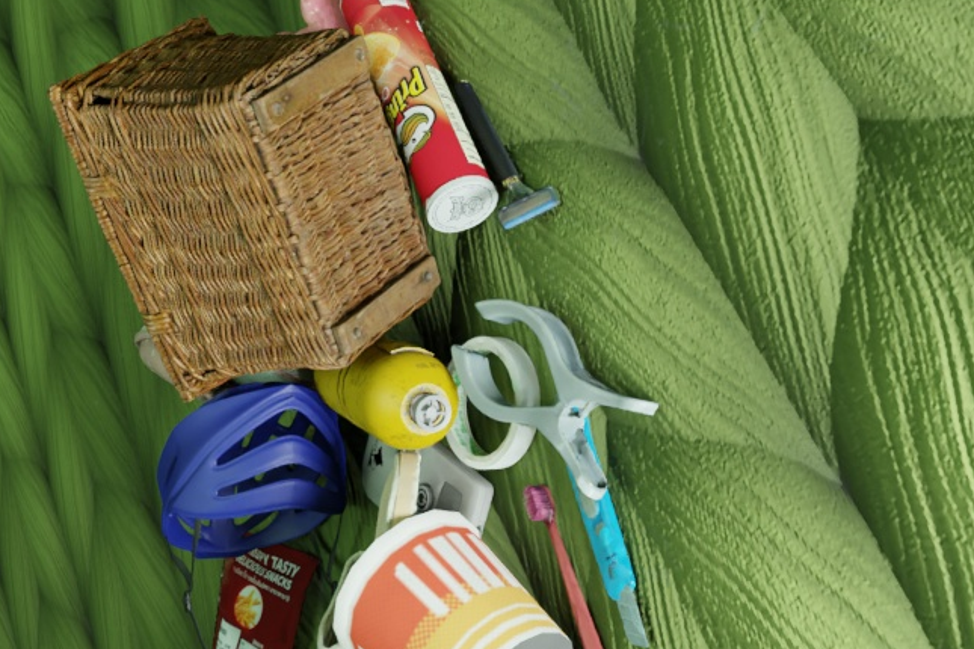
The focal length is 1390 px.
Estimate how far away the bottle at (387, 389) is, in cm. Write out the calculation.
Edges: (319, 394), (458, 395)
Actual size across the line of sight: about 10.0 cm
Apparent size = sqrt((458 - 319)^2 + (395 - 394)^2) = 139 px
Depth = focal length * actual size / apparent size = 1390 * 10.0 / 139 = 100.0 cm
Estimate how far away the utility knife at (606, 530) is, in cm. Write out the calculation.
Edges: (581, 425), (643, 648)
Actual size across the line of sight: about 14.7 cm
Apparent size = sqrt((643 - 581)^2 + (648 - 425)^2) = 231 px
Depth = focal length * actual size / apparent size = 1390 * 14.7 / 231 = 88.5 cm
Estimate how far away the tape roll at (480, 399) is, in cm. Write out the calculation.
Edges: (493, 336), (493, 471)
Actual size across the line of sight: about 9.4 cm
Apparent size = 471 - 336 = 135 px
Depth = focal length * actual size / apparent size = 1390 * 9.4 / 135 = 96.8 cm
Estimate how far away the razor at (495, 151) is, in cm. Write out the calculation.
Edges: (462, 80), (513, 229)
Actual size across the line of sight: about 10.9 cm
Apparent size = sqrt((513 - 462)^2 + (229 - 80)^2) = 157 px
Depth = focal length * actual size / apparent size = 1390 * 10.9 / 157 = 96.5 cm
